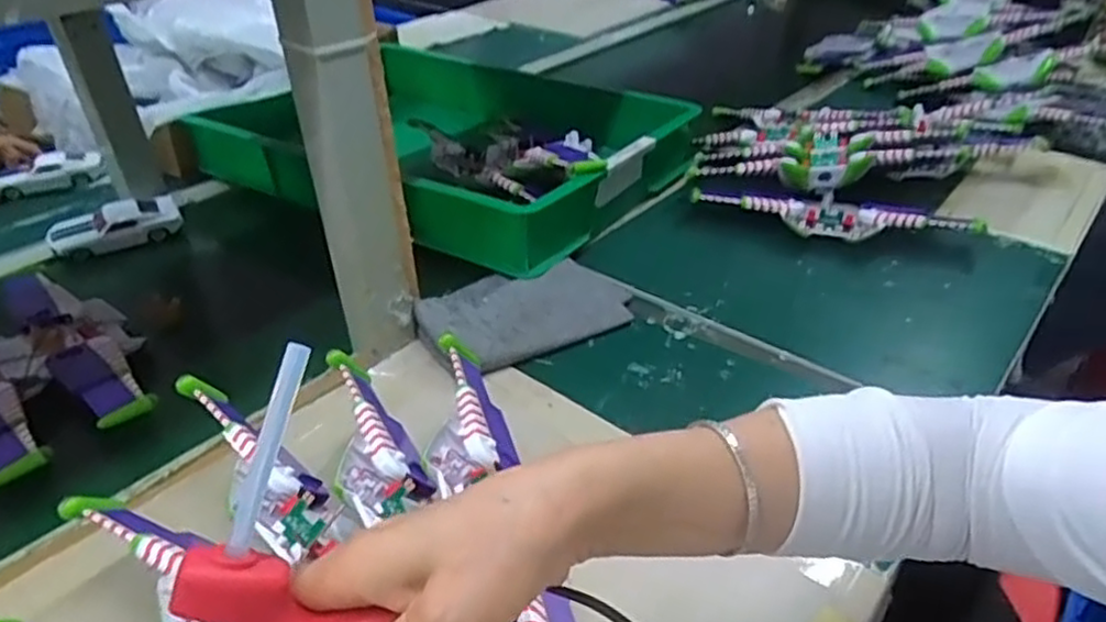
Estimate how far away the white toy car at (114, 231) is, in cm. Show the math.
Opposite edges: (45, 241), (180, 211)
Physical span ≈ 15.3 cm
Apparent span = √((180 − 45)² + (241 − 211)²) = 138 px
Focal length ≈ 750 px
Distance from the camera = focal length × physical span / apparent span = 750 × 15.3 / 138 = 83.2 cm
